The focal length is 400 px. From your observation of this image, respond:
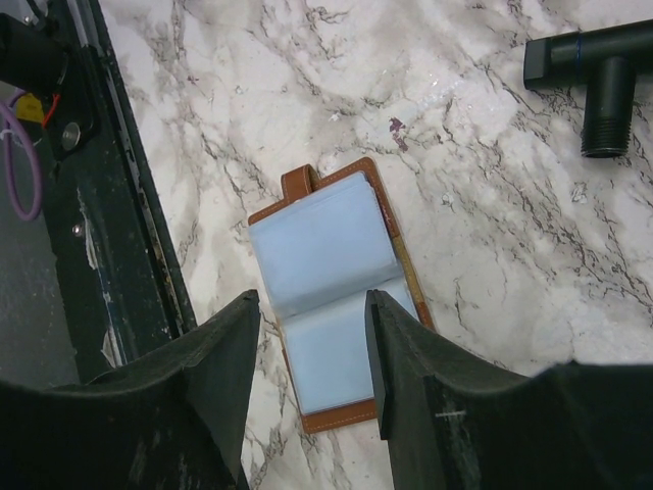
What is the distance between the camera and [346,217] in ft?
0.840

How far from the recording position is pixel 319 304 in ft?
0.864

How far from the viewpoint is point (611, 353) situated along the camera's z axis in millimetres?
199

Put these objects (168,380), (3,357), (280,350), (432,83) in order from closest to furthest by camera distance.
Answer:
(168,380) < (432,83) < (280,350) < (3,357)

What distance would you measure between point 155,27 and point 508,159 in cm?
35.2

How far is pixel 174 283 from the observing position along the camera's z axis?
0.343 m

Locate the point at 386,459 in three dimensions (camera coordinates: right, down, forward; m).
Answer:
(0.035, 0.130, 0.244)

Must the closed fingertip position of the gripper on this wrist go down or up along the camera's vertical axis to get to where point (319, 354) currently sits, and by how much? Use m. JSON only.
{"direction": "down", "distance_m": 0.050}

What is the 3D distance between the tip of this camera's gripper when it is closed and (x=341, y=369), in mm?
119

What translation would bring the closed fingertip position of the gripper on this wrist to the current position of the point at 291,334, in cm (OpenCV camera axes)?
(-2.0, 3.9, 12.3)

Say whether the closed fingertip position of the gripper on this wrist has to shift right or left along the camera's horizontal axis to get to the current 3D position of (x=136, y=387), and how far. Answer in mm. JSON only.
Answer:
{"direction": "left", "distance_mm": 26}

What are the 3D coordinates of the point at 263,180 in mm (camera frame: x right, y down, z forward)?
(-50, -52, 306)

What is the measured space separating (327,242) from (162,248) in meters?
0.174

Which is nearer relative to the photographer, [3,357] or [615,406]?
[615,406]

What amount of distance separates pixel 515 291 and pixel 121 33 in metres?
0.442

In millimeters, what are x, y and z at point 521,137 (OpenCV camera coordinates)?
(110, -63, 227)

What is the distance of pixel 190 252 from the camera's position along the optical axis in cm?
33.3

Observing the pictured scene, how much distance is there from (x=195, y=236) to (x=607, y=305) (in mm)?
287

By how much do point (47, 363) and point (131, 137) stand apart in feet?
0.804

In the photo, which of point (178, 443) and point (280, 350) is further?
point (280, 350)

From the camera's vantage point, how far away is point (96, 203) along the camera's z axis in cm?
39.5

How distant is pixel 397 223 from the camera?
10.07 inches

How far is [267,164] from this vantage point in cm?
30.5

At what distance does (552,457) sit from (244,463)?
0.302m

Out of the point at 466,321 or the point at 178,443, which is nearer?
the point at 178,443

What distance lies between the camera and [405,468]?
0.085 metres

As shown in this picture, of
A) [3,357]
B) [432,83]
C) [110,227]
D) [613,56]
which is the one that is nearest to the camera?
[613,56]
